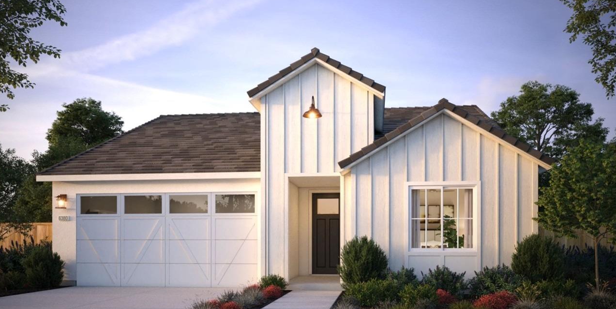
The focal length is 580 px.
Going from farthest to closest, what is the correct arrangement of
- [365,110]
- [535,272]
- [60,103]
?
[60,103] > [365,110] > [535,272]

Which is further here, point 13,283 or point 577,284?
point 13,283

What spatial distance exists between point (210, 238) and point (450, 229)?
593 centimetres

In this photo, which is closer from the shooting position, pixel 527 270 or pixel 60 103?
pixel 527 270

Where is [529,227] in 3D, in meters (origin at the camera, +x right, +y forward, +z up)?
(4.52, 11.89, -1.48)

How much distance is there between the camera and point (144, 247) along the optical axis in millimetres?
14738

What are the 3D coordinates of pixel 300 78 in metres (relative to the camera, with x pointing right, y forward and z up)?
(-0.18, 13.44, 1.78)

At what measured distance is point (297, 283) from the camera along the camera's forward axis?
13.5 meters

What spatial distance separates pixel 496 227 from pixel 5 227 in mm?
11604

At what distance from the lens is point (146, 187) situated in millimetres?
14789

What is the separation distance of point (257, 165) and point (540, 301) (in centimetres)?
712

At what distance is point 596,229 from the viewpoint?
11011 mm

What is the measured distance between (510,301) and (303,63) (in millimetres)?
6601

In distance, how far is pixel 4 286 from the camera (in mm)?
14059

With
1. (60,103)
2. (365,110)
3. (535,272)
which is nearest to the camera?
(535,272)

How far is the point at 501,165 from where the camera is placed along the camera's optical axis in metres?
12.0

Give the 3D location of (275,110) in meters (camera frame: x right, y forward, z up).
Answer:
(-0.76, 13.54, 1.04)

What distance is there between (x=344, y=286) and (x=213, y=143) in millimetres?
6166

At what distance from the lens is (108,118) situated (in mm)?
38091

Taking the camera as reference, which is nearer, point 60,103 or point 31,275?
point 31,275

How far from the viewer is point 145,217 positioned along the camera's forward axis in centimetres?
1477

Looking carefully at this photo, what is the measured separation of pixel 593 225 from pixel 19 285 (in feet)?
42.6

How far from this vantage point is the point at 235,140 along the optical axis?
16053mm
